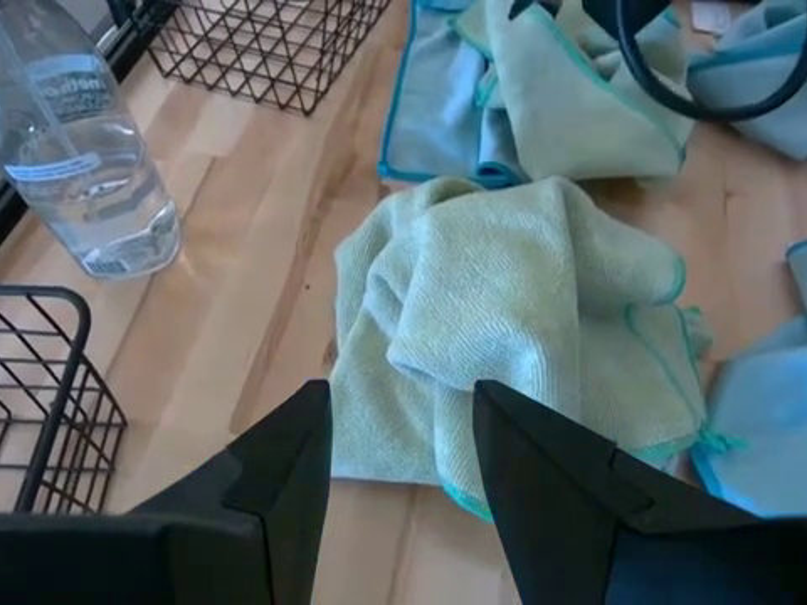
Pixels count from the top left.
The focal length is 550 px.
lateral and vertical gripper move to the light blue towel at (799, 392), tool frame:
right: 259 mm; down: 104 mm
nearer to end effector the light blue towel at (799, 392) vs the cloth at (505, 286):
the cloth
